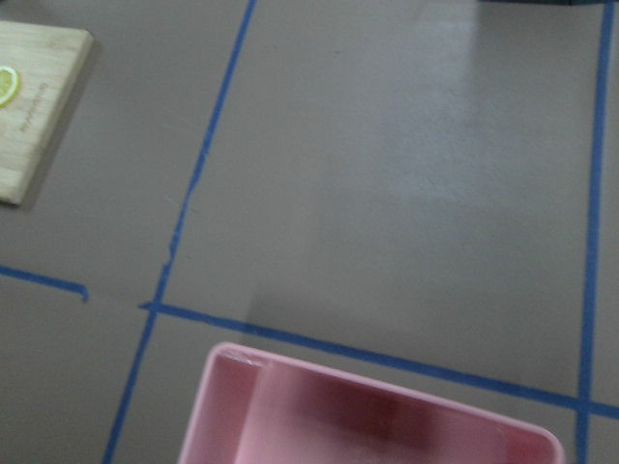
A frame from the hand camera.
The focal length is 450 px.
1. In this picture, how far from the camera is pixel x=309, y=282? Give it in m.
It's 0.444 meters away.
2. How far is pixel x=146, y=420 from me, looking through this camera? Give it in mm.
It's 431 millimeters away.
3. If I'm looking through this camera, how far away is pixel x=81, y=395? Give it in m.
The depth is 0.451 meters.
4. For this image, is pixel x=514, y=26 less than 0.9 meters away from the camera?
yes
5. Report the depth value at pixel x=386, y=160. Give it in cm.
It's roughly 46.8 centimeters from the lens.
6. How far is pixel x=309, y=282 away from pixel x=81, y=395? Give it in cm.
I'd say 25.8 centimeters.
